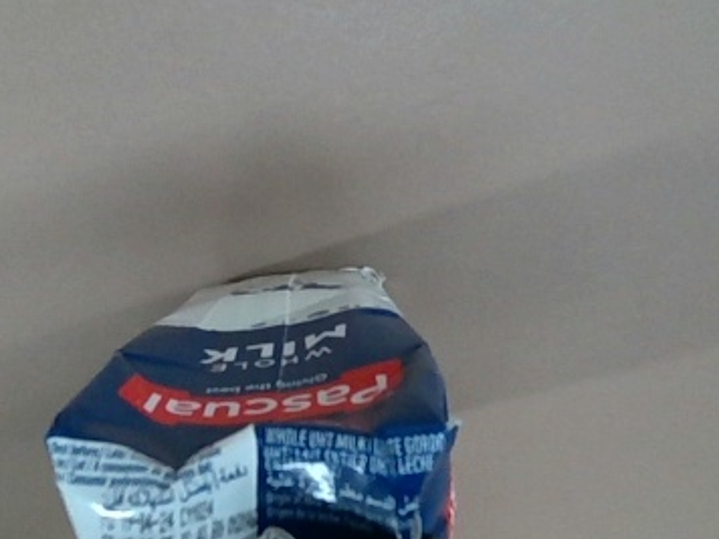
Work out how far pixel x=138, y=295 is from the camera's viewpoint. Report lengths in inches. 12.4 inches
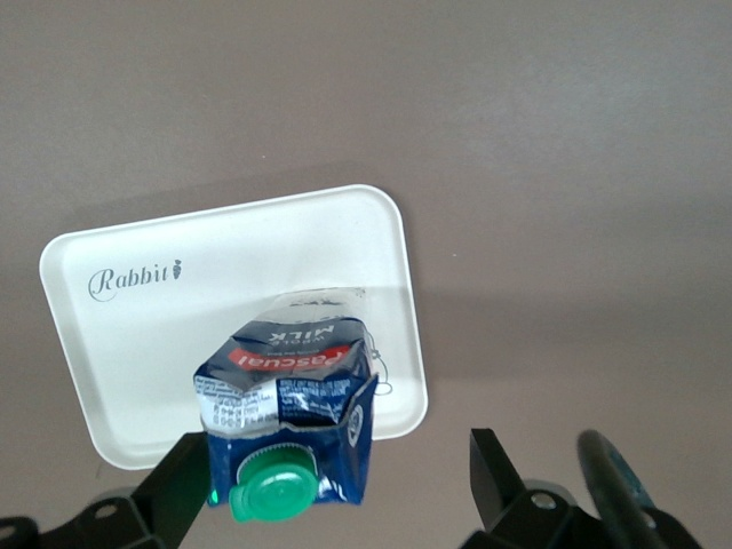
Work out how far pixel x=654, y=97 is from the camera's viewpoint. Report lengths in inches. 13.2 inches
